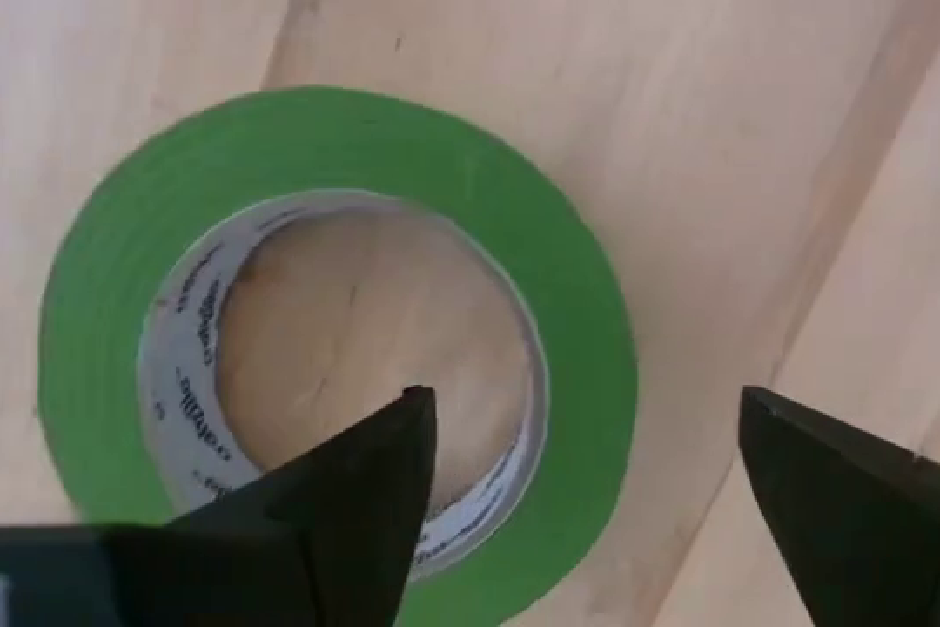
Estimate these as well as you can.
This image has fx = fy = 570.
From the end effector's own viewpoint, up or down to point at the green tape at [86, 349]? Use a full sentence.

Going by the hand-eye camera, the hand must shift toward the green tape at [86, 349] up.

Side offset from my fingertips to the green tape at [86, 349]? A rough figure will do. Use a full sentence.

In the left-right direction, the green tape at [86, 349] is displaced from the claw by 10 cm to the left.

